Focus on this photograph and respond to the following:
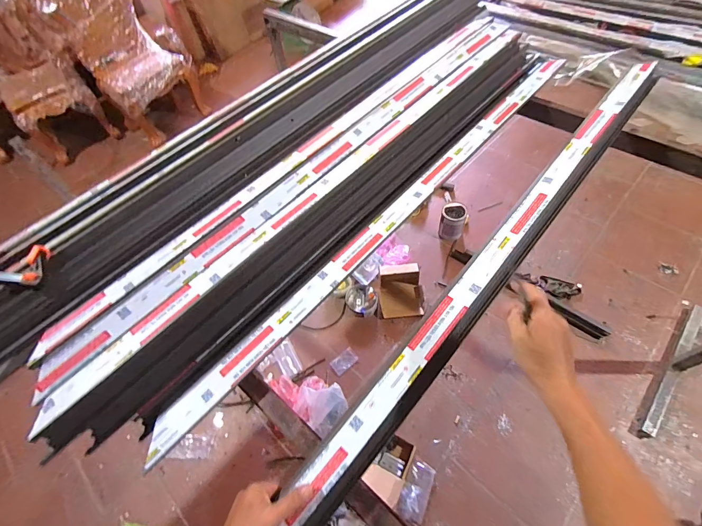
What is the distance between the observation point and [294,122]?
3.167 feet

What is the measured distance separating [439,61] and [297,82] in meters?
0.42

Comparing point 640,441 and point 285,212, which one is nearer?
point 285,212

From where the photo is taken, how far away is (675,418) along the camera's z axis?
128.2 centimetres

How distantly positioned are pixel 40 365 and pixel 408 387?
581mm

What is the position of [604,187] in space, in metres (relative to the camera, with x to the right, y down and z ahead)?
(1.426, -0.423, 1.924)

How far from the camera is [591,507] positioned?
1.218ft

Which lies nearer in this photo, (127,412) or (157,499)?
(127,412)

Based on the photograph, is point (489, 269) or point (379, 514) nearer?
point (379, 514)

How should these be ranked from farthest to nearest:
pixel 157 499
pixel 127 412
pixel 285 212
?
pixel 157 499, pixel 285 212, pixel 127 412

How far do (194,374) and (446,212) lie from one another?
144.1 cm

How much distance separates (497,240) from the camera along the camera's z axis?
657 millimetres

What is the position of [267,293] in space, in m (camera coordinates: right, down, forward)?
(-0.170, 0.063, 0.695)

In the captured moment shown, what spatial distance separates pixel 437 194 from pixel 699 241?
1254mm

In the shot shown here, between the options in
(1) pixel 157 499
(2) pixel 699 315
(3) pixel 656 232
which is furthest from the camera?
(3) pixel 656 232

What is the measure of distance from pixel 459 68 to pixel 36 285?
3.647ft

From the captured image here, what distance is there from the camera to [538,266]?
1665mm

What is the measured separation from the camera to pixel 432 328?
1.931ft

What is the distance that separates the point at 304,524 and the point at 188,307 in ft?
1.24

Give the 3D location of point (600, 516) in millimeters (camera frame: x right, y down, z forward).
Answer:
(264, 268, 362)

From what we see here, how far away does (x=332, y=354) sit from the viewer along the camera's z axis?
1.50 m

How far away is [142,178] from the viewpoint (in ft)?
2.73

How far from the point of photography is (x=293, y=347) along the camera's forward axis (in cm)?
150.8
